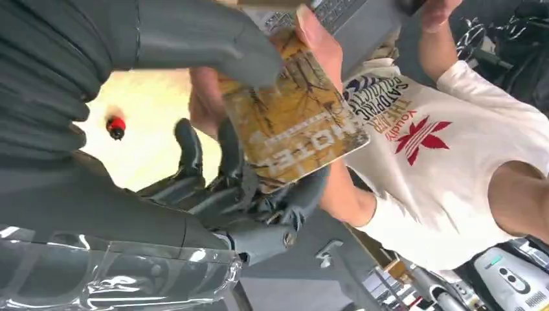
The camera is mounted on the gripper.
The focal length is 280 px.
**Please report the distance between the lens and the spot at pixel (115, 79).
A. 846 mm B. 554 mm C. 363 mm D. 1291 mm**
C

**Please compute the straight-line distance between the spot at pixel (144, 138) and the spot at pixel (115, 79).
A. 773 mm B. 102 mm C. 200 mm D. 393 mm**
B

**How much distance separates the camera from the spot at pixel (148, 133)?
A. 433 mm B. 713 mm**
A

**Taking 200 mm as the threshold, is the spot at pixel (173, 88) beyond it from the camera?
A. No B. Yes**
B

**distance camera the spot at pixel (166, 97)
A. 411 mm B. 751 mm**
A

**Camera-to-spot at pixel (144, 138) range?
A. 435 mm B. 273 mm**
A

**In this photo, does the spot at pixel (305, 236) lie less than 5300 mm from the point the shot was taken from?
A. No B. Yes**
B

**From the camera, how far is the spot at pixel (138, 127)?
A. 419 mm B. 268 mm**
A

